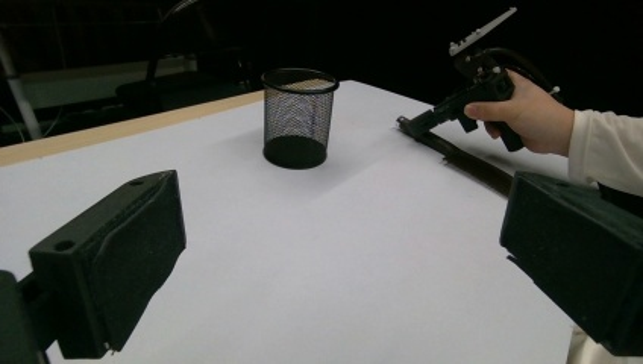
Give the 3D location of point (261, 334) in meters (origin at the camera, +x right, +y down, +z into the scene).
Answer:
(-0.040, 0.102, 0.219)

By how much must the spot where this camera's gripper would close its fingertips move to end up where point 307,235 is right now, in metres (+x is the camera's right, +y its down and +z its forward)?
(-0.023, 0.042, 0.192)

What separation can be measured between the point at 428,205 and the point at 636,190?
0.241 meters

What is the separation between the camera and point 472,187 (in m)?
0.407

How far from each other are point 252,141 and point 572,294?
1.367 ft

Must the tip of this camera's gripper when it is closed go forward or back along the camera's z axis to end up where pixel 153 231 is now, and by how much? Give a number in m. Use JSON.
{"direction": "back", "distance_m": 0.036}

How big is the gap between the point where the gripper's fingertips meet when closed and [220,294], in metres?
0.171

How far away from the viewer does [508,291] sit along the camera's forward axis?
0.886 ft

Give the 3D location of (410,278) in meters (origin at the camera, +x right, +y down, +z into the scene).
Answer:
(0.074, 0.080, 0.273)

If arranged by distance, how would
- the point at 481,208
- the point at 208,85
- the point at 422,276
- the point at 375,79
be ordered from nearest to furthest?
the point at 422,276 < the point at 481,208 < the point at 208,85 < the point at 375,79

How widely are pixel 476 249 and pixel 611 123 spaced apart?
230 millimetres

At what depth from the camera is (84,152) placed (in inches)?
15.25

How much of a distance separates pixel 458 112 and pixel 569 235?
399 millimetres

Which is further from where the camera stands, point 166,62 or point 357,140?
point 166,62

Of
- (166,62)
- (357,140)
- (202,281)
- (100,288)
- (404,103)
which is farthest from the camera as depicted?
(166,62)

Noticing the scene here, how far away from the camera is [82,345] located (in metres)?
0.061

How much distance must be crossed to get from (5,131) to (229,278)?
1.891 meters

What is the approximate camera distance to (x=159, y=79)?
1.284 m

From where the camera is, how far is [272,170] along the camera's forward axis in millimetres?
395

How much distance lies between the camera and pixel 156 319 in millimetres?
220

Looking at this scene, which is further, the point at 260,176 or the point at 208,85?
the point at 208,85

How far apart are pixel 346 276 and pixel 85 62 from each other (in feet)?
5.872

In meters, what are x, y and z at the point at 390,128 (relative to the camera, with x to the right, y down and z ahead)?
(0.113, -0.089, 0.542)

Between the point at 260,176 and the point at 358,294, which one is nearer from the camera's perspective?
the point at 358,294

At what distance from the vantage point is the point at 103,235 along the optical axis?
62 millimetres

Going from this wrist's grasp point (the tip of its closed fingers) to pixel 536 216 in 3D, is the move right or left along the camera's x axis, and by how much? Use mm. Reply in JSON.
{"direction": "right", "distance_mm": 45}

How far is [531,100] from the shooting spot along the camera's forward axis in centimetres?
39.4
